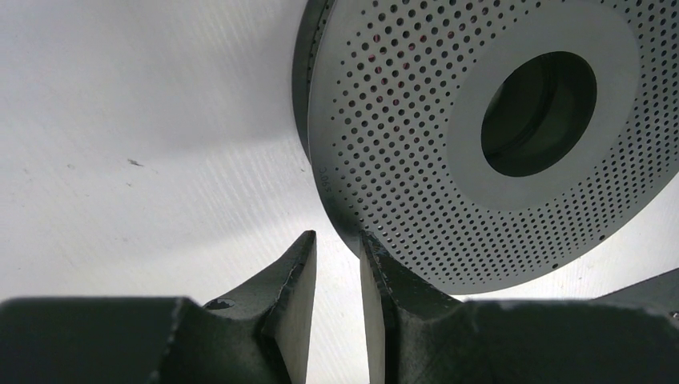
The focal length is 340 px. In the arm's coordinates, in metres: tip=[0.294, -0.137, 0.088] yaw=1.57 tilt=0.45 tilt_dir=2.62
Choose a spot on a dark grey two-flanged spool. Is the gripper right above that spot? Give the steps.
Dark grey two-flanged spool: at (408, 67)
Spot straight below the gripper: (336, 230)
Offset right in the image ≈ 0.028 m
Offset up in the image ≈ 0.072 m
Image right, in the arm's axes = (cos(yaw), sin(yaw)) = (cos(1.57), sin(1.57)) = (0.001, 1.000)
Image up, in the arm's axes = (-sin(yaw), cos(yaw)) = (-1.000, 0.001)
Move = offset right * image right + offset up * image up = 0.028 * (0.001, 1.000) + 0.072 * (-1.000, 0.001) = (-0.072, 0.028) m
Goal = tip + move = (0.294, -0.137) + (-0.072, 0.028) = (0.222, -0.109) m
Length of the move = sqrt((-0.072)^2 + 0.028^2) = 0.077 m
Lined up (within 0.02 m)? 0.077 >= 0.02, so no
